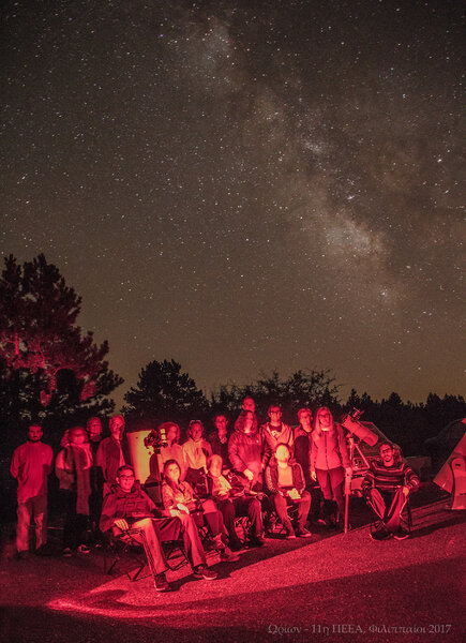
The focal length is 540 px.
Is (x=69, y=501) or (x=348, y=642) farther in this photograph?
(x=69, y=501)

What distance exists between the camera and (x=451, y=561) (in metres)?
5.45

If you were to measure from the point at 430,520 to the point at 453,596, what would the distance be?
3750 mm

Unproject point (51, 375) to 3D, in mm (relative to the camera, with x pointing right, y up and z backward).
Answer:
(-7339, -2193, -21797)

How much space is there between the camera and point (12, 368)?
68.8ft

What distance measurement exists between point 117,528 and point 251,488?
224 centimetres

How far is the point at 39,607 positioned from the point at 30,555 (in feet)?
8.10

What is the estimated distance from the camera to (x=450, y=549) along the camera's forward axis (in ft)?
19.6

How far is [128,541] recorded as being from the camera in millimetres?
5941

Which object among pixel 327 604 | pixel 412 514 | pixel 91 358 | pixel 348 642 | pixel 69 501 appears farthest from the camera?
pixel 91 358

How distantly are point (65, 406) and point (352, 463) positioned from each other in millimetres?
17640

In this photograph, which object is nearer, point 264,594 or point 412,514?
point 264,594

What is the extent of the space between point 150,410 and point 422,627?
33.8 meters

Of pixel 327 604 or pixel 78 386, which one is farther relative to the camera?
pixel 78 386

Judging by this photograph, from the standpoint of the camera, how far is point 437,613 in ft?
13.3

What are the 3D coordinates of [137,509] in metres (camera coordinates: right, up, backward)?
(-1.14, -2.24, -6.40)

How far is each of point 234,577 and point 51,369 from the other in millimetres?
17852

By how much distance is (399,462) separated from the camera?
7441 mm

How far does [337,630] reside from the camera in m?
3.81

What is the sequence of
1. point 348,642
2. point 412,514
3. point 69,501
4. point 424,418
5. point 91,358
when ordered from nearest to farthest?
point 348,642 → point 69,501 → point 412,514 → point 91,358 → point 424,418

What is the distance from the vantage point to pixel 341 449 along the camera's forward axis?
8.00 m

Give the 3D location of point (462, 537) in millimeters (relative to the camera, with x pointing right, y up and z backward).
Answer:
(2768, -2606, -6492)

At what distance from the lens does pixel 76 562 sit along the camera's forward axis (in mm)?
6672
